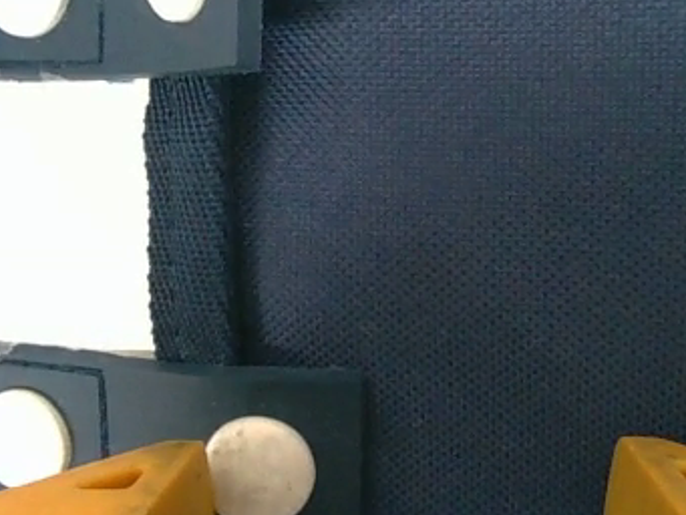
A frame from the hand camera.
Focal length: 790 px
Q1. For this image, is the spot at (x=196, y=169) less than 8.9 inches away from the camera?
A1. yes

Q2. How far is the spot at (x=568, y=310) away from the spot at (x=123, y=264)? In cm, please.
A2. 5.8 centimeters

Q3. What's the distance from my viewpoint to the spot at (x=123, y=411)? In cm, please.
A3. 10.8 centimeters

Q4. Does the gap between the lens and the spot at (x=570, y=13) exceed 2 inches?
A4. yes

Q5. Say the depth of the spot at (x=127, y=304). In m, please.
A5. 0.109 meters

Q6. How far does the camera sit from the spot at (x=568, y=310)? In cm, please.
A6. 9.4 centimeters

